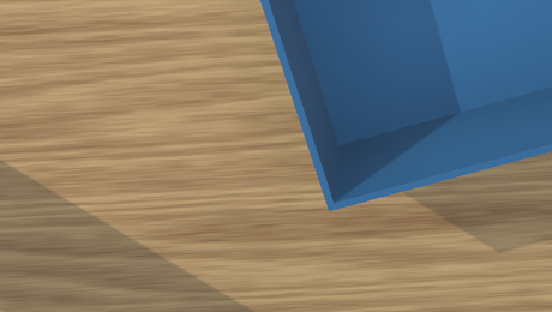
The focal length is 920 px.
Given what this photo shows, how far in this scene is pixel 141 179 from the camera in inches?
14.64

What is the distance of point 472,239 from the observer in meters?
0.368

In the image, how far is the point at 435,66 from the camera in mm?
342

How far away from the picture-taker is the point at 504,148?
0.299 meters

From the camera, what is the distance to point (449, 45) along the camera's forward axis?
1.112ft

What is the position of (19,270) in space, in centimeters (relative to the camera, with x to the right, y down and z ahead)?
(-10.4, 4.6, 39.0)

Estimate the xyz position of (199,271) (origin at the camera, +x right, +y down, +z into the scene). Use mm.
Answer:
(-31, 47, 383)

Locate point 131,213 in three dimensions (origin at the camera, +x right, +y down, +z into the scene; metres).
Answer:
(-0.057, 0.023, 0.377)

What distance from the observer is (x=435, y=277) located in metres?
0.375

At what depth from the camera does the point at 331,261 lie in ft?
1.234

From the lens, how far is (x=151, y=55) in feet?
1.162

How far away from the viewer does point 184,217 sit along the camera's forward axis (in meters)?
0.376
